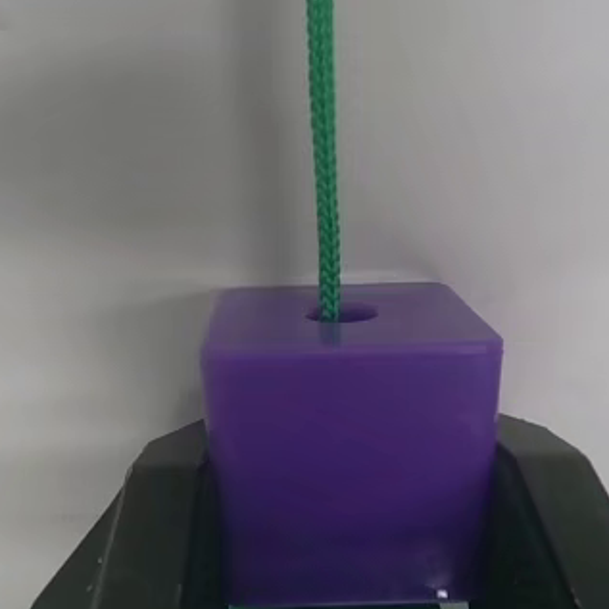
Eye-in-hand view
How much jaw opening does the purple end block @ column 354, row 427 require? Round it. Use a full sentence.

From the image, the width of the purple end block @ column 354, row 427 is estimated at 1 inch.

